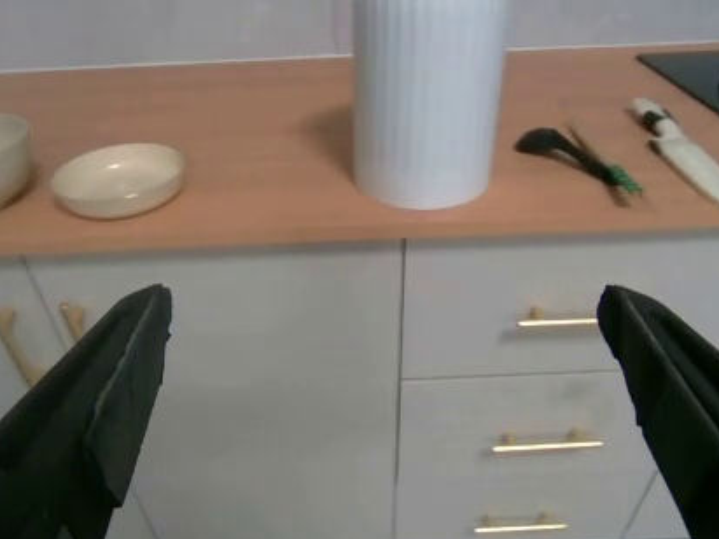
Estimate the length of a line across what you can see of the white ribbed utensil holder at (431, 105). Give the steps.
Physical span ≈ 12.9 cm
Endpoints: (356, 105), (497, 105)
Span in pixels = 497 − 356 = 141 px
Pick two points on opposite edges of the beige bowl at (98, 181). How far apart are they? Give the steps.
Physical span ≈ 13.7 cm
Endpoints: (53, 181), (182, 181)
Span in pixels = 182 − 53 = 129 px
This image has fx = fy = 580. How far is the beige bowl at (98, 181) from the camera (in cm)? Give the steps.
Depth = focal length × physical span ÷ span in pixels = 580 × 13.7 ÷ 129 = 61.6 cm
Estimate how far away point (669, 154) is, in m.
0.641
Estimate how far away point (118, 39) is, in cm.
97.1
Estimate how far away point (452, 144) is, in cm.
52.0
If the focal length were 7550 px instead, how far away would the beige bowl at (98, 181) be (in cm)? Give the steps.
Depth = focal length × physical span ÷ span in pixels = 7550 × 13.7 ÷ 129 = 801.8 cm
